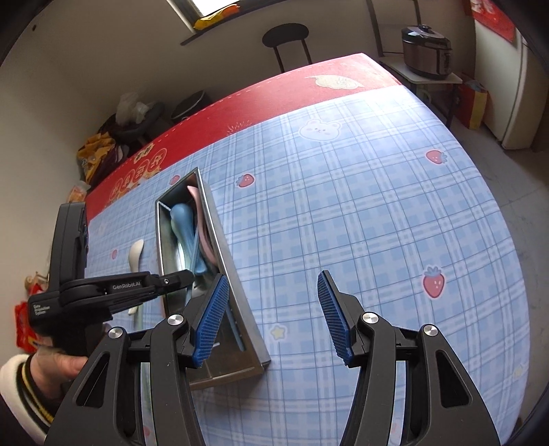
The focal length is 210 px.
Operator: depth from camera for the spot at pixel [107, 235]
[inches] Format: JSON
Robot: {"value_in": 17.3}
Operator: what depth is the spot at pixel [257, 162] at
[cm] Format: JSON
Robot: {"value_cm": 31.1}
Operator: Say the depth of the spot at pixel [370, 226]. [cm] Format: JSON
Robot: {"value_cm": 20.3}
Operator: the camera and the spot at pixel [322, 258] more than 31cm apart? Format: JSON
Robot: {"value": false}
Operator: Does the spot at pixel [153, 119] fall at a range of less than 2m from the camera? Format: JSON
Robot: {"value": true}
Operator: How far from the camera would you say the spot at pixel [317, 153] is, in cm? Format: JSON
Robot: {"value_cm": 27.3}
